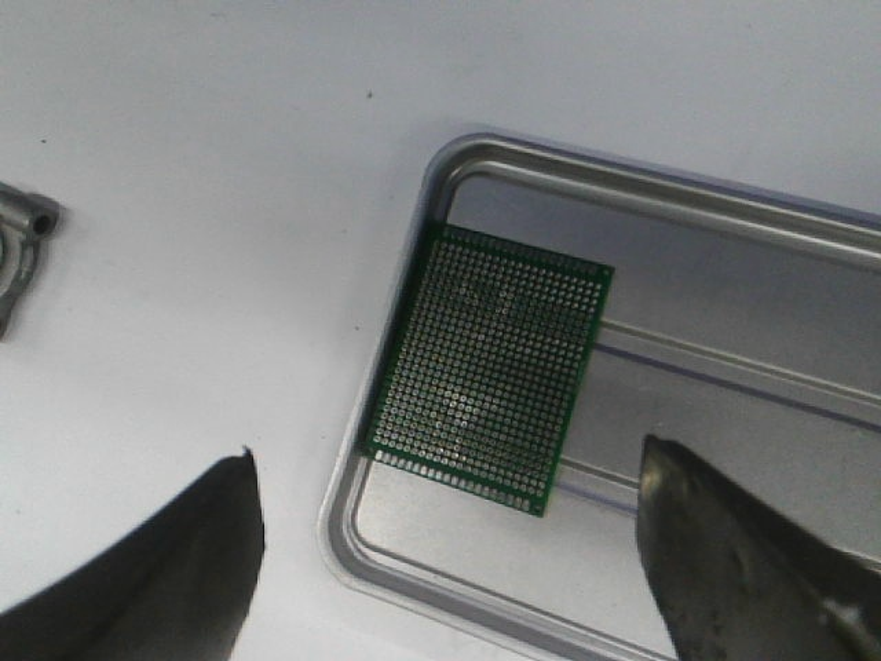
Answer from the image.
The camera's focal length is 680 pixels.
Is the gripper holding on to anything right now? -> No, its fingers are apart with nothing gripped between them.
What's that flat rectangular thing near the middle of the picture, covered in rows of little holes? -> It is a green perforated circuit board.
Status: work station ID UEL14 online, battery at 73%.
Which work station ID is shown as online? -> The work station ID is UEL14.
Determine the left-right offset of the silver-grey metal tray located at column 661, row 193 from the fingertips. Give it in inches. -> 2.6 right
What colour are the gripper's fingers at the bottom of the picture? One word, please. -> Black
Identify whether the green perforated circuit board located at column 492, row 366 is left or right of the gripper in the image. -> right
